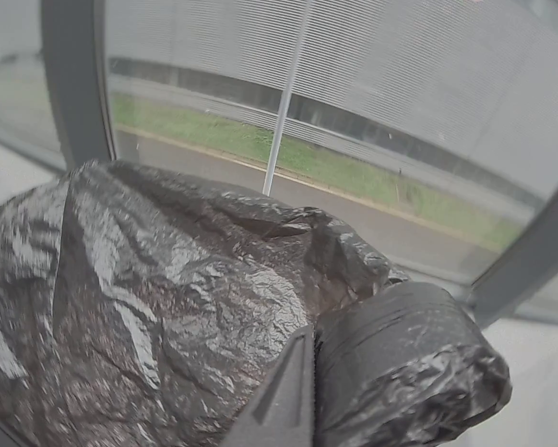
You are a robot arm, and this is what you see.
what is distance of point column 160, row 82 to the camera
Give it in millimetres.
580

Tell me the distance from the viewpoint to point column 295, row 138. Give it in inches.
23.6

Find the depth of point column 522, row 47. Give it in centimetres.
29.4

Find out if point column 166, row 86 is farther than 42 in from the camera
No

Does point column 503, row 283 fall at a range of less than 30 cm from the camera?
No

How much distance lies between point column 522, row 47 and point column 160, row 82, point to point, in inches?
34.9

